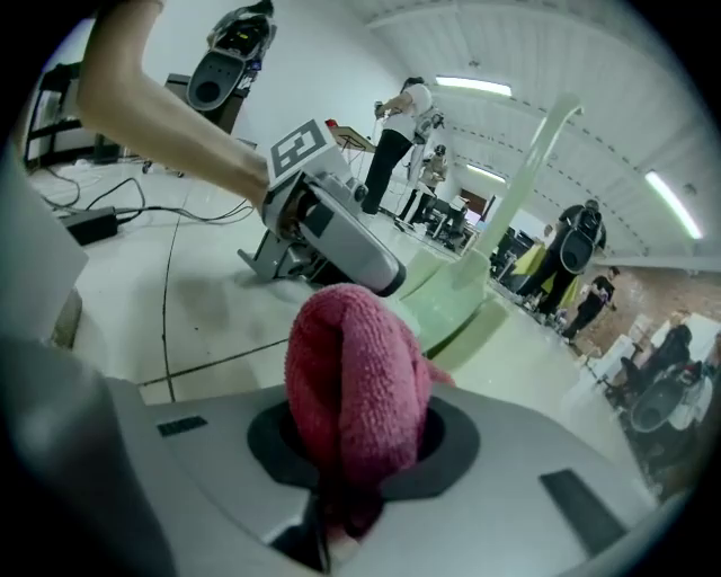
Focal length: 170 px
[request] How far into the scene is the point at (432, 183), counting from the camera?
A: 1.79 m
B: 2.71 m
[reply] B
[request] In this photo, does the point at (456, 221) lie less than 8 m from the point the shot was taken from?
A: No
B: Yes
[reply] B
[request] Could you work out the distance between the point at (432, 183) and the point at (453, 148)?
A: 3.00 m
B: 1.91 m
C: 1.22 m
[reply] A
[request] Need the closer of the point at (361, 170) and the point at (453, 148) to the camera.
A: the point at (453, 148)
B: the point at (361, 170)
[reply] B
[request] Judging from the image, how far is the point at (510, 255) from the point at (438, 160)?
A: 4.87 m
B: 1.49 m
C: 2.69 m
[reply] C
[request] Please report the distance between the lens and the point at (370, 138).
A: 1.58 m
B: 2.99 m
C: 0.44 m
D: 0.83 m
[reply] A
